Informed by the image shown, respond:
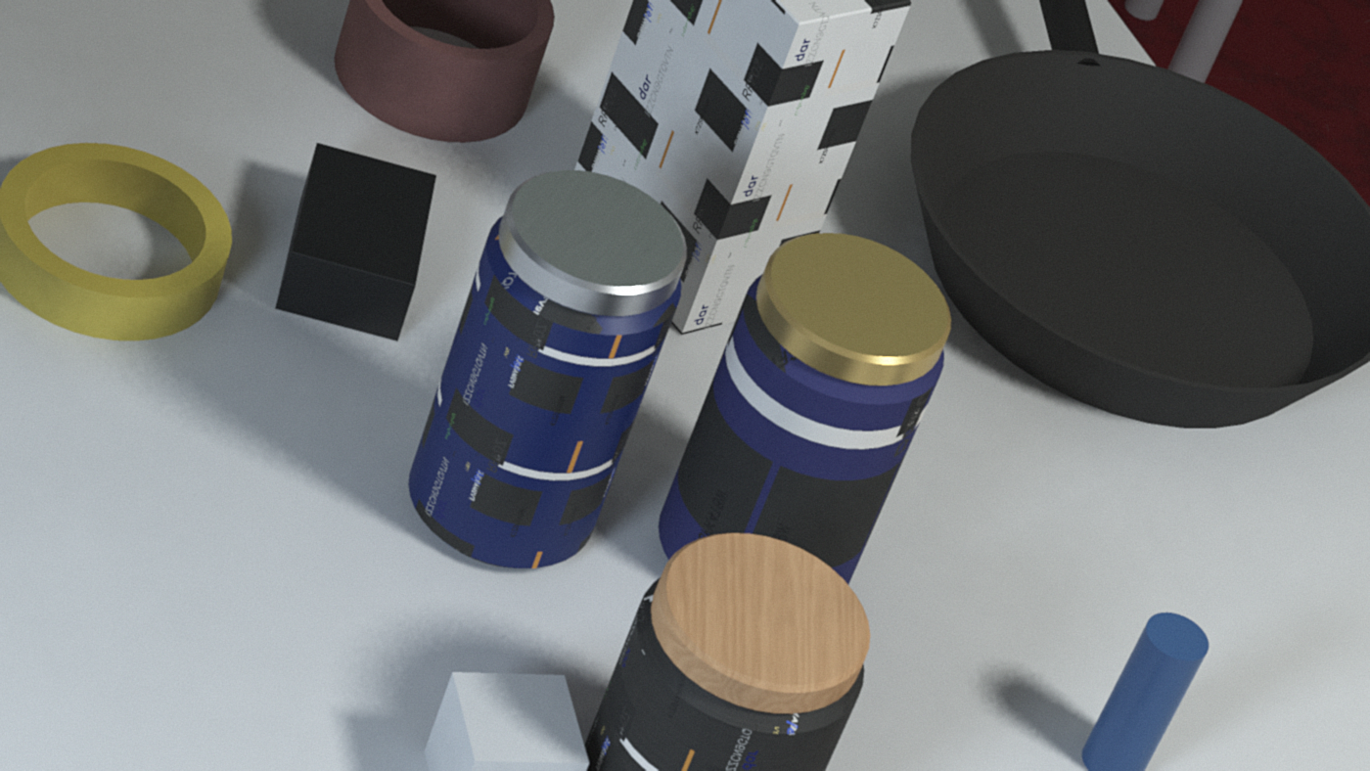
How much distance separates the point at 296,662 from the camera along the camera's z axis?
60.05 inches

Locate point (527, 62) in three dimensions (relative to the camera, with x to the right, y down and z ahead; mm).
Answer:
(-71, -145, 1786)

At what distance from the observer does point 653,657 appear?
1.445 m

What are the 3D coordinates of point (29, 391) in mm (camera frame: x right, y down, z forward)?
(-263, 3, 1595)

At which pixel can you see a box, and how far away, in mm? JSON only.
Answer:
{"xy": [738, 125], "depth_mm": 1676}

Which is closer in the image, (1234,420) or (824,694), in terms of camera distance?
(824,694)

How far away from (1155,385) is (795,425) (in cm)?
26.1

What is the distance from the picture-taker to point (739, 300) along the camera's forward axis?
5.732ft

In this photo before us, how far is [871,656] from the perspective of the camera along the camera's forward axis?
1621 millimetres

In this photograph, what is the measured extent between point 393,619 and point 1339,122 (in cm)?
183.7

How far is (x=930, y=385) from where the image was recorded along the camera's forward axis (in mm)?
1554

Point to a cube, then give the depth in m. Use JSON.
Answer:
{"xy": [506, 725], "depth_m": 1.469}

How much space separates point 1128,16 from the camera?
327.8 cm

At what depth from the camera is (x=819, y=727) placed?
1.445 metres

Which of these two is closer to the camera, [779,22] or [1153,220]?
[779,22]

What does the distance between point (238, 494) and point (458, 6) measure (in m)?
0.348

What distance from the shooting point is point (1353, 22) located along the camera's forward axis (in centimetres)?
337.2

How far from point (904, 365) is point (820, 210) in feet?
0.710

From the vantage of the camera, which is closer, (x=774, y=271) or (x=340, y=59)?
(x=774, y=271)
